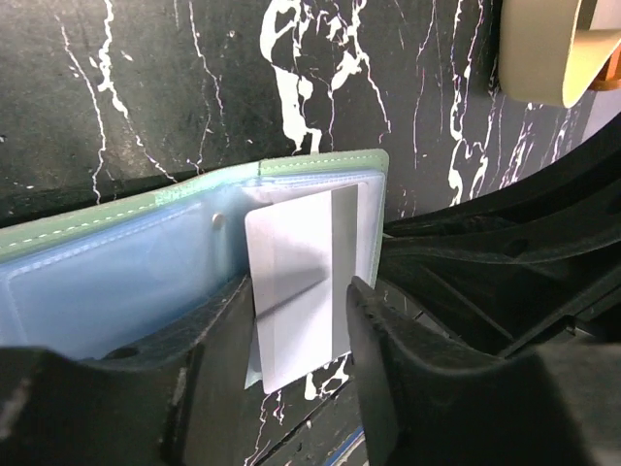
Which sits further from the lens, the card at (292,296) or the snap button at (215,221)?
card
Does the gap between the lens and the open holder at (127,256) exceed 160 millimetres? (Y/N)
N
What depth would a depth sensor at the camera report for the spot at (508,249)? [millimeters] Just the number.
134
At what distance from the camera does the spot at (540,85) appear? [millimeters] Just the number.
229
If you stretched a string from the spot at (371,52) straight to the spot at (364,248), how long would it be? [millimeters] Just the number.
83
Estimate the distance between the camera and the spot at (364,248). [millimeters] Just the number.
165
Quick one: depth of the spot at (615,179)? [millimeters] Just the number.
123
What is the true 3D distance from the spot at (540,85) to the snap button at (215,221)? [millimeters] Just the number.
221
